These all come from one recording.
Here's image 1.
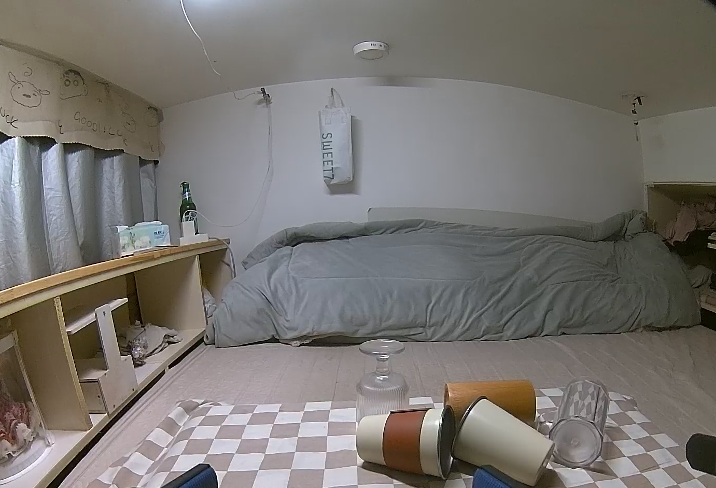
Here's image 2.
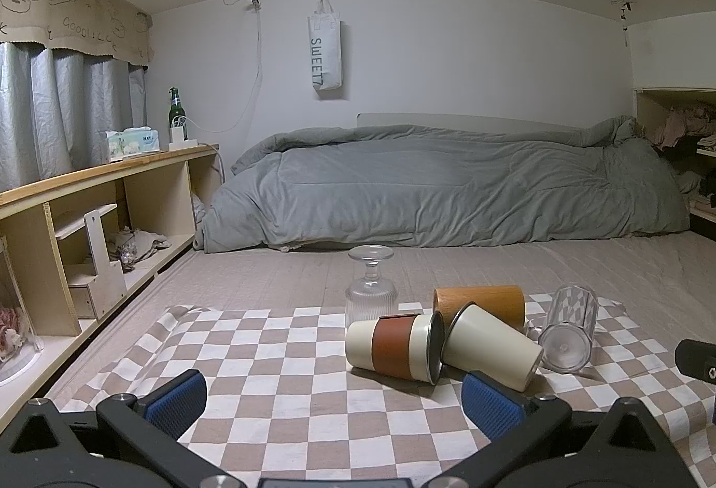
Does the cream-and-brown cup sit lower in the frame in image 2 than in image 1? No
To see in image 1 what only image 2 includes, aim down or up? Down
